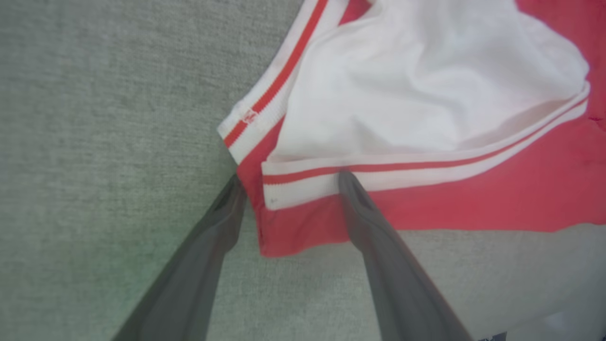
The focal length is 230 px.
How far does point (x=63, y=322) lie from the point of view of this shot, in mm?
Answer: 88
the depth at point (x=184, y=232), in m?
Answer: 0.093
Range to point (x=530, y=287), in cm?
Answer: 18.5
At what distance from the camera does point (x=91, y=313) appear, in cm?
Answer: 9.0
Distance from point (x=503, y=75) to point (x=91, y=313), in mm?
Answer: 220
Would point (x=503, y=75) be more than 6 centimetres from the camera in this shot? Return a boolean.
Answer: True
